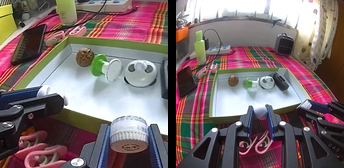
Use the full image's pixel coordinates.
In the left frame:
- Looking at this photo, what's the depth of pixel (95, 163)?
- Approximately 3 inches.
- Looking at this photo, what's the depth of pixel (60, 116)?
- Approximately 8 inches.
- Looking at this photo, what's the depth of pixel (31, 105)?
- Approximately 5 inches.
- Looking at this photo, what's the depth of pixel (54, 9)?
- Approximately 25 inches.
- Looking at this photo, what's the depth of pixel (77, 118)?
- Approximately 7 inches.
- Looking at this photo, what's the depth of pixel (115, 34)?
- Approximately 14 inches.
